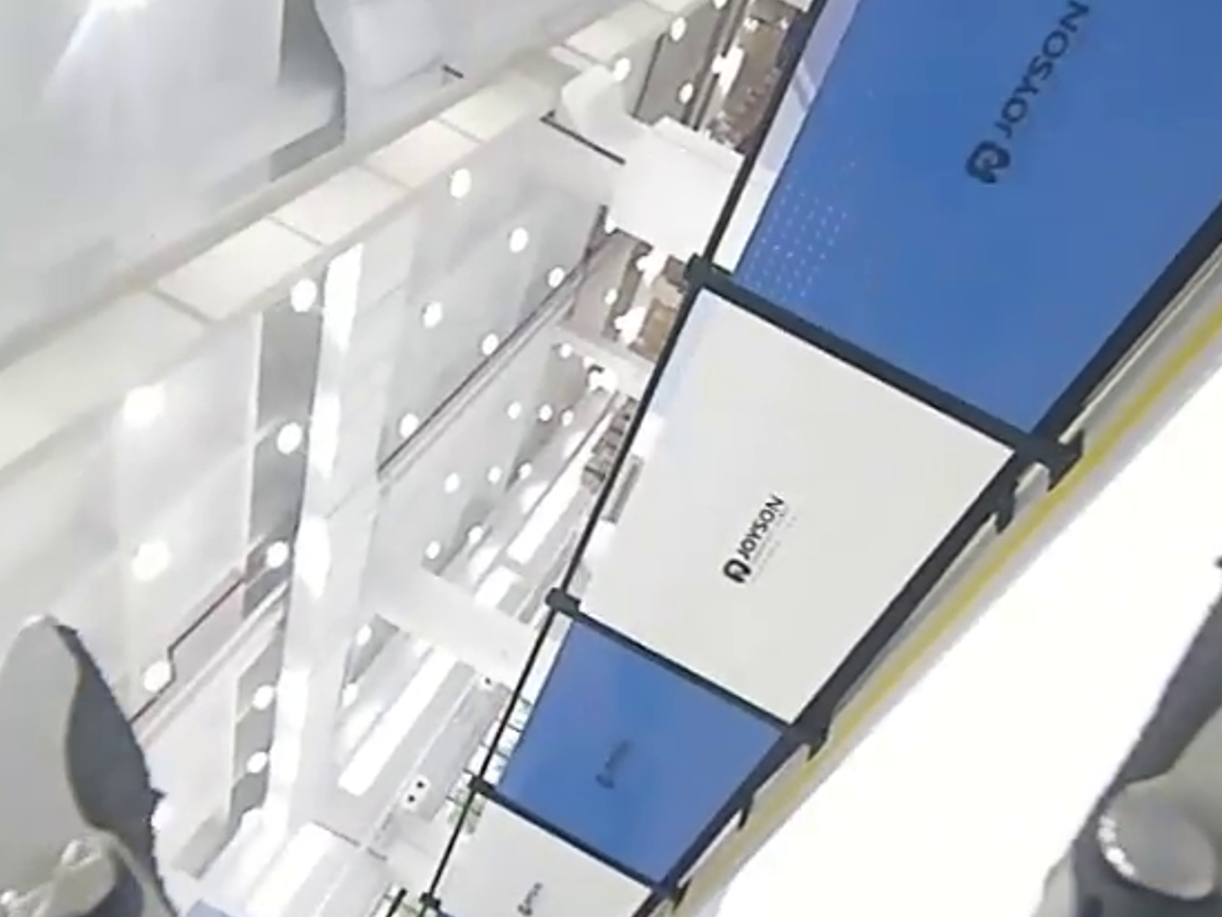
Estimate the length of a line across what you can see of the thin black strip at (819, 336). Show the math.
Real size ≈ 103.1 cm
Opposite edges: (688, 267), (1042, 454)
Size in pixels = √((1042 − 688)² + (454 − 267)²) = 400 px
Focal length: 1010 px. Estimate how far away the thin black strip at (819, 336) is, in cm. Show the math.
Distance = focal length × real size / size in pixels = 1010 × 103.1 / 400 = 260.3 cm
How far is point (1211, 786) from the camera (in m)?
0.078
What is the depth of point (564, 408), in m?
5.951
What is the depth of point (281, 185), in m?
4.704
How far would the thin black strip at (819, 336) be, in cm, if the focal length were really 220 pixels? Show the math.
Distance = focal length × real size / size in pixels = 220 × 103.1 / 400 = 56.7 cm
